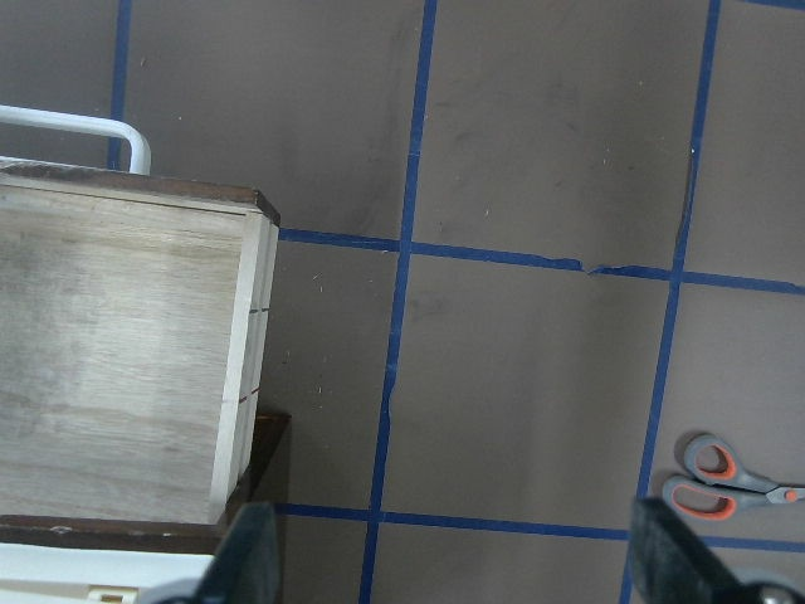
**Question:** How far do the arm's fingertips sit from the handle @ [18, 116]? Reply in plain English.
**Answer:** Distance from the fingertips to the handle @ [18, 116]: 334 mm.

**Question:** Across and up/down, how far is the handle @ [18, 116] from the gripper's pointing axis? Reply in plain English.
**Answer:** You'd move 235 mm to the left and 147 mm up.

